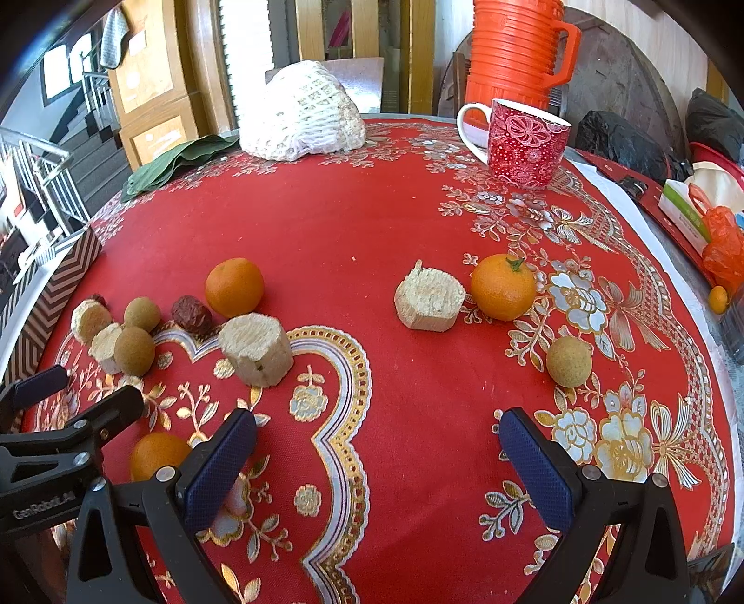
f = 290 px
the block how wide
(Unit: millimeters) approx. 32 mm
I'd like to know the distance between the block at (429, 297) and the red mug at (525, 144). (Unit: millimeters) approx. 206 mm
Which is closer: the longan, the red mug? the longan
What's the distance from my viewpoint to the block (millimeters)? approx. 131 mm
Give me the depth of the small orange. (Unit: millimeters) approx. 74 mm
